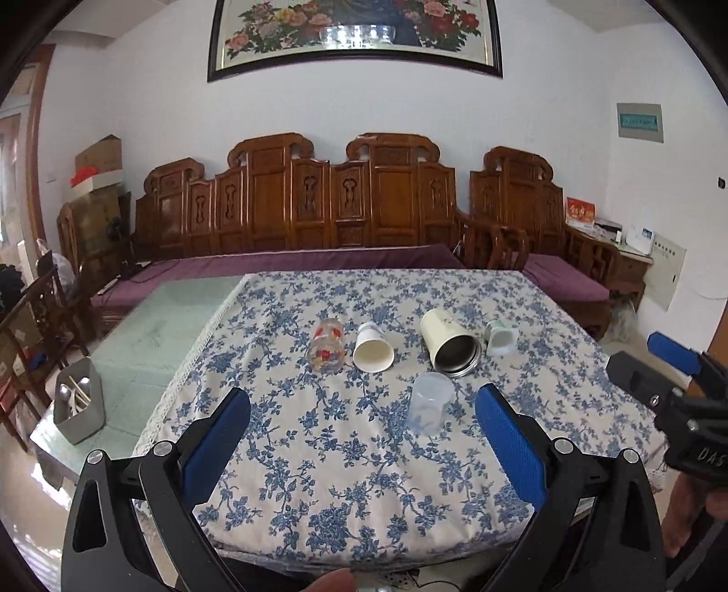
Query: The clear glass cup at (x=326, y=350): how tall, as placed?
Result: approximately 60 mm
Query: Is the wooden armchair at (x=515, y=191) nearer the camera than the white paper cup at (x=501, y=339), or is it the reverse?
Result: the white paper cup
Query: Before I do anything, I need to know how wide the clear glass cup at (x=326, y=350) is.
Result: approximately 63 mm
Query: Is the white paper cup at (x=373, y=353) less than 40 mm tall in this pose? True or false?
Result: false
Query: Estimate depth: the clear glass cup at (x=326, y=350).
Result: approximately 502 mm
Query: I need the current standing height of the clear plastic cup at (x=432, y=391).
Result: approximately 79 mm
